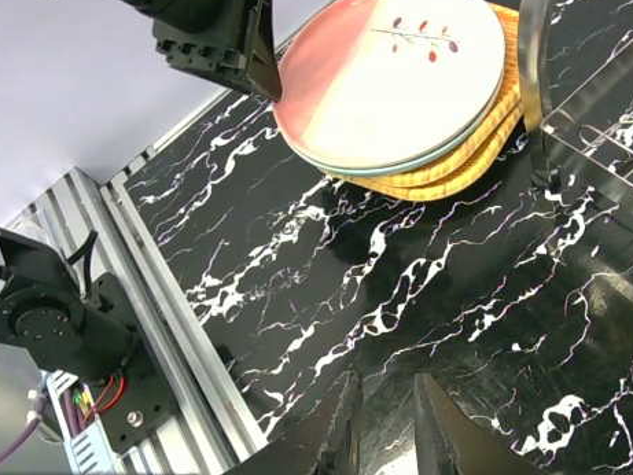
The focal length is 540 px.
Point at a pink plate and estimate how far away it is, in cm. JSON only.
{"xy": [394, 69], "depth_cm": 48.1}
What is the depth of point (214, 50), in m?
0.395
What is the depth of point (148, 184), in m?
0.620
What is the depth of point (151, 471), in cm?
45.7
